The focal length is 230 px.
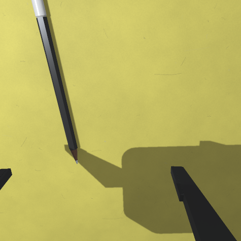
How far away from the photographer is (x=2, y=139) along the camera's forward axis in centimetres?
19.6

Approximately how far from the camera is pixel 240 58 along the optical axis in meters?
0.173

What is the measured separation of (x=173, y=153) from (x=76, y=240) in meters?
0.145

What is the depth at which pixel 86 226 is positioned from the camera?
9.34 inches

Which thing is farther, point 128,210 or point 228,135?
point 128,210

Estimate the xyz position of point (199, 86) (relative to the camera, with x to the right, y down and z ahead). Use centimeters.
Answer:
(6.3, -2.7, 18.1)

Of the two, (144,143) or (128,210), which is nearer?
(144,143)

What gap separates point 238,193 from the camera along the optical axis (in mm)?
224

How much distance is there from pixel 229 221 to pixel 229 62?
16.9cm

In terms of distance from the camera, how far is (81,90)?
18.1 cm

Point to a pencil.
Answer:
(55, 73)

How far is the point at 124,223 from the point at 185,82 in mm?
156

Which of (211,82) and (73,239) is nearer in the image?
(211,82)

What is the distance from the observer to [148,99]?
18.4 centimetres

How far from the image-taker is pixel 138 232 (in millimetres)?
242

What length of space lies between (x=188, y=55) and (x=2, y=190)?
0.207 m

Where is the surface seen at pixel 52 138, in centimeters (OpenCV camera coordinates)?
(-5.9, 1.5, 19.7)

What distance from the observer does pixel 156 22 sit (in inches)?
6.37
